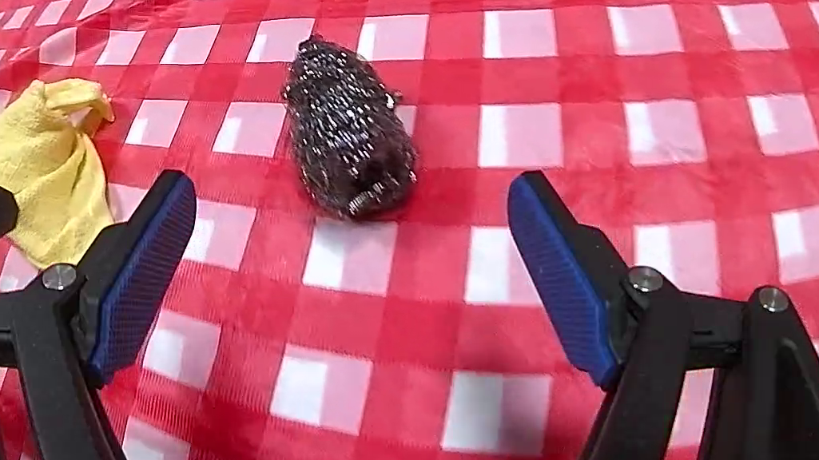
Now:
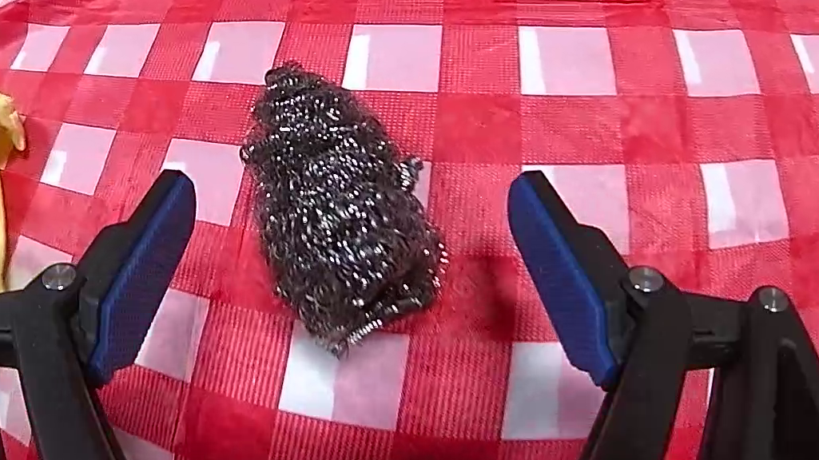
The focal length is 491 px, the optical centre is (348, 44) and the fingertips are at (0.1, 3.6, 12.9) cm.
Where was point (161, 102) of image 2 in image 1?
[222, 78]
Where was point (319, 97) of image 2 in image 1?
[333, 54]
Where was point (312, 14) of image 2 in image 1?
[335, 11]
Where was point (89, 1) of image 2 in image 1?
[161, 11]
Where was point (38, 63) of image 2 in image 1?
[121, 58]
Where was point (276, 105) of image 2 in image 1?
[305, 61]
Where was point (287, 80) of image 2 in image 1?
[313, 45]
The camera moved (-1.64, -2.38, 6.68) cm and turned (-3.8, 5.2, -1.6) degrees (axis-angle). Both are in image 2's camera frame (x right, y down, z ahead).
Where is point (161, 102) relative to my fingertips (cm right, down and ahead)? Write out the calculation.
Match in image 1: (222, 78)
Lens distortion: small
Corrected for the turn = (222, 78) rotated by (3.8, -5.2, 1.6) degrees = (173, 42)
Parallax in y = 42 - 102 = -60 px
Pixels from centre = 42 - 44 = -2 px
Depth = (focal length * move down - pixels from centre * move ahead) / parallax = (491 * (-2.38) - (-2) * 6.68) / (-60) = (-1168.58 - (-13.36)) / (-60) = -1155.22 / (-60) = 19.3 cm
Right of the camera ≈ -7.8 cm
Down from the camera ≈ 2.4 cm
From the fingertips = (right, down, depth) - fingertips = (-7.8, 2.4, 19.3) - (0.1, 3.6, 12.9) = (-7.9, -1.2, 6.4) cm
Between the fingers? no
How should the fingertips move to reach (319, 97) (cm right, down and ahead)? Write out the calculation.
Match in image 1: (333, 54)
Lens distortion: small
Corrected for the turn = (333, 54) rotated by (3.8, -5.2, 1.6) degrees = (288, 20)
Parallax in y = 20 - 97 = -77 px
Pixels from centre = 20 - 44 = -24 px
Depth = (focal length * move down - pixels from centre * move ahead) / parallax = (491 * (-2.38) - (-24) * 6.68) / (-77) = (-1168.58 - (-160.32)) / (-77) = -1008.26 / (-77) = 13.1 cm
Right of the camera = (x - centre x) * depth / focal length = (319 - 348) * 13.1 / 491 = -0.8 cm
Down from the camera = (y - centre y) * depth / focal length = (97 - 44) * 13.1 / 491 = 1.4 cm
From the fingertips = (right, down, depth) - fingertips = (-0.8, 1.4, 13.1) - (0.1, 3.6, 12.9) = (-0.9, -2.2, 0.2) cm
Between the fingers? no
